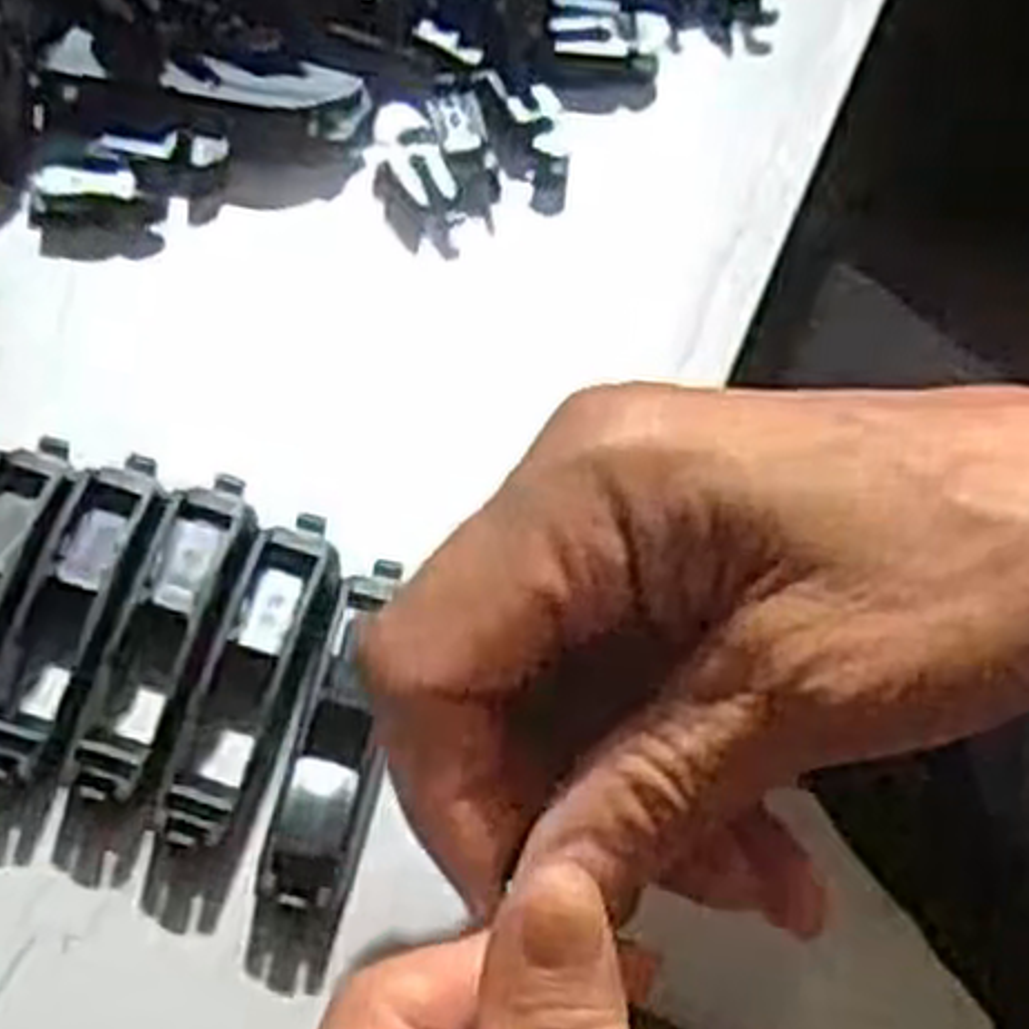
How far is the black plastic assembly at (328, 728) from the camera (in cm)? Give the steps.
Opposite edges: (393, 563), (291, 920)
Actual span ≈ 7.0 cm
Apparent span = √((393 - 291)² + (920 - 563)²) = 371 px
Focal length ≈ 1710 px
Distance = focal length × actual span / apparent span = 1710 × 7.0 / 371 = 32.3 cm
